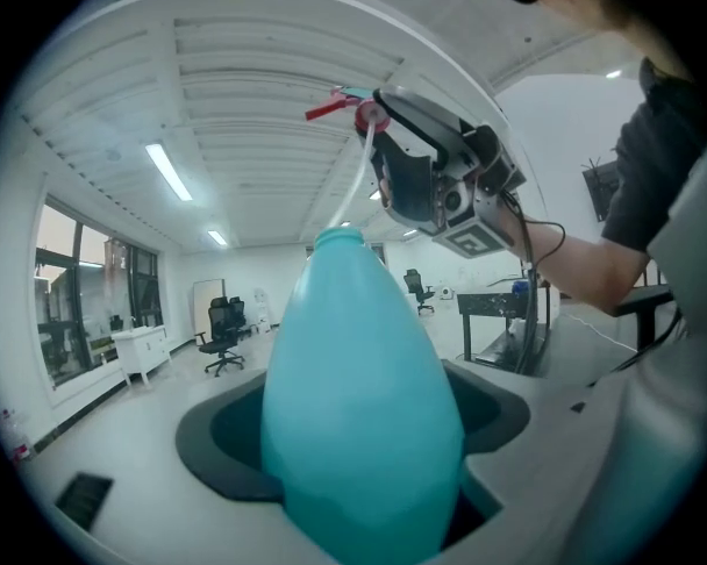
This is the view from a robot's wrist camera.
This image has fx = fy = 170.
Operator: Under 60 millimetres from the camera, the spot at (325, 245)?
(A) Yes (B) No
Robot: B
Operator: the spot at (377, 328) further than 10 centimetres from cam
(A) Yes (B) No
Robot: B
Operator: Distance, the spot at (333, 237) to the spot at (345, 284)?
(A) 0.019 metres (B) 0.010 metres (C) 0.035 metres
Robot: C
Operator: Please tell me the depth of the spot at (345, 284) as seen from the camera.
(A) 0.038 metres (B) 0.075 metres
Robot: B
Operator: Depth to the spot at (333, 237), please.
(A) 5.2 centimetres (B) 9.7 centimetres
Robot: B
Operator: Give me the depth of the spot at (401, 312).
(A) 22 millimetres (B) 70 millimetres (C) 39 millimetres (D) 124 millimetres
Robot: B
